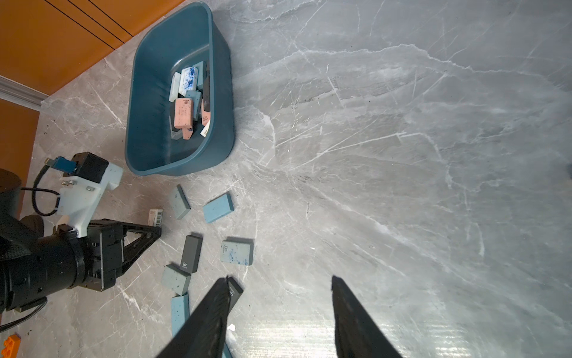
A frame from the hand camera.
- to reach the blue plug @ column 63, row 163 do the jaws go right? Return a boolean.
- false
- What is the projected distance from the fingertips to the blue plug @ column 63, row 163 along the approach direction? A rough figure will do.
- ~15 centimetres
